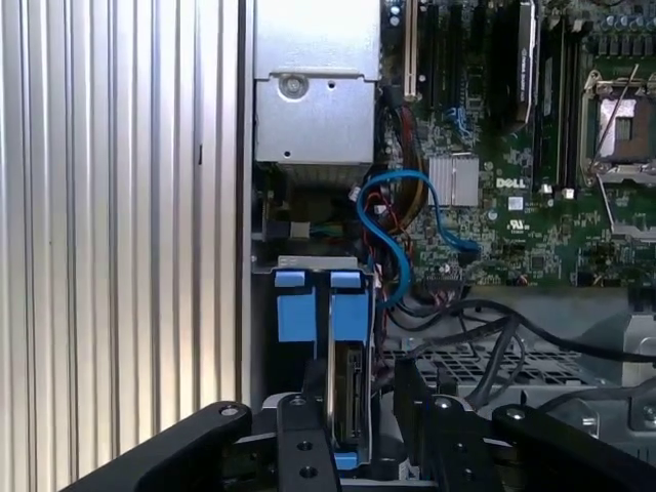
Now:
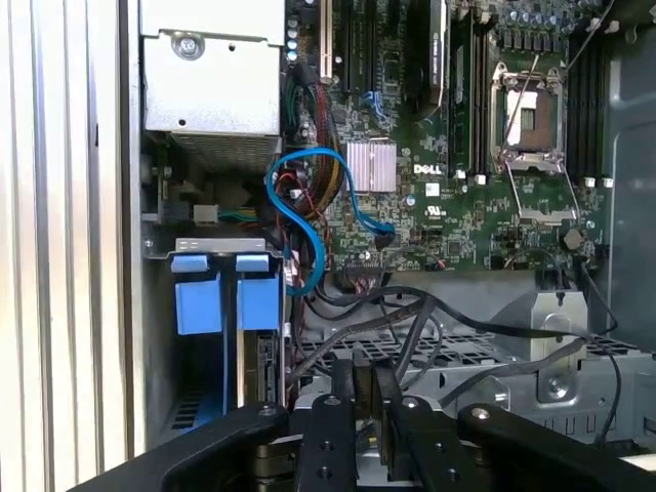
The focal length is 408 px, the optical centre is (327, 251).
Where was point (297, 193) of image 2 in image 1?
[382, 208]
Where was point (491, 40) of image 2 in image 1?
[584, 48]
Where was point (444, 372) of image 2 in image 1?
[525, 390]
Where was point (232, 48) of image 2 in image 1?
[332, 85]
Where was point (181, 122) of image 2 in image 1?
[287, 153]
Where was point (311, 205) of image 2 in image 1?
[394, 221]
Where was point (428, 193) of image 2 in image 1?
[511, 207]
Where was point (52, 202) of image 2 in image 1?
[162, 215]
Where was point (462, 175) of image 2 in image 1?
[548, 189]
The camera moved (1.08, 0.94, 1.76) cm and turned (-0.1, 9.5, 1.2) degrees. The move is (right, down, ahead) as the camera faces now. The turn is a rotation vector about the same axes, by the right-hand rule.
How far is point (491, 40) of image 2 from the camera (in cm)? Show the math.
Match in image 1: (584, 48)
Lens distortion: small
With the camera's turn undone = (584, 48) rotated by (0.1, -9.5, -1.2) degrees = (494, 60)
Parallax in y = 60 - 40 = 20 px
Pixels from centre = 60 - 251 = -191 px
Depth = (focal length × move down - pixels from centre × move ahead) / parallax = (408 × 0.94 - (-191) × 1.76) / 20 = (383.52 - (-336.16)) / 20 = 719.68 / 20 = 36.0 cm
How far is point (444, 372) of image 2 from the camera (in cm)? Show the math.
Match in image 1: (525, 390)
Lens distortion: small
With the camera's turn undone = (525, 390) rotated by (0.1, -9.5, -1.2) degrees = (450, 377)
Parallax in x = 450 - 444 = 6 px, too small to triangulate
Estimated depth ≈ 29.2 cm
